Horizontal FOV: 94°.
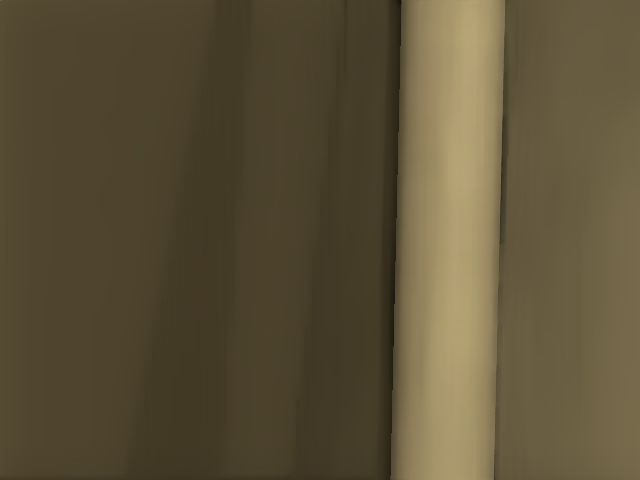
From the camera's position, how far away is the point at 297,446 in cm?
15.3

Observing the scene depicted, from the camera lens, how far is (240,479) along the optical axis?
0.115m

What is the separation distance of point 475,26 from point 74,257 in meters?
0.385

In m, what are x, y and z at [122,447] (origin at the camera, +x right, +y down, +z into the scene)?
(-0.050, 0.053, 0.076)

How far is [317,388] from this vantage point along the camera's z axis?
17.2 centimetres

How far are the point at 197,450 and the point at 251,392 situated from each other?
27mm

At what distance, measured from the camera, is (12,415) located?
58 mm

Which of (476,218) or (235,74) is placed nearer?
(235,74)

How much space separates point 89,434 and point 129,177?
62 millimetres

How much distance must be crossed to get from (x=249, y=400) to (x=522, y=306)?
5.29 inches

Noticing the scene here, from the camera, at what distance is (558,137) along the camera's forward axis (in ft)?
0.294

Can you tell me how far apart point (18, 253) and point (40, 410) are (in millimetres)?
33

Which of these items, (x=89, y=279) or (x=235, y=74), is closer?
(x=89, y=279)

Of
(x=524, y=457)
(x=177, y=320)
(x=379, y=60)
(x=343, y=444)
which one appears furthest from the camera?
(x=379, y=60)

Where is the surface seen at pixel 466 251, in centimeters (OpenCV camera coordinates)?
(14.9, 1.2, 30.4)

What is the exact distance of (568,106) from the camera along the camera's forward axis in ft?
0.264

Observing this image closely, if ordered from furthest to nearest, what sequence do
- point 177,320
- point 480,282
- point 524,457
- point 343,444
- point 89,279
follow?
point 480,282 > point 343,444 > point 524,457 > point 177,320 > point 89,279

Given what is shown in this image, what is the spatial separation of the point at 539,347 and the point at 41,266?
0.148 m

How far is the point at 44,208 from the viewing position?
0.061 meters

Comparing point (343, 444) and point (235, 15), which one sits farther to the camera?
point (343, 444)

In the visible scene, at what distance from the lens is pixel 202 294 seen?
97 mm

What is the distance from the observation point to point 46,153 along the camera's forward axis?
0.201 ft

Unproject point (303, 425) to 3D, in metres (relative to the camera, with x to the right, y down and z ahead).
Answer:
(-0.009, 0.098, 0.158)
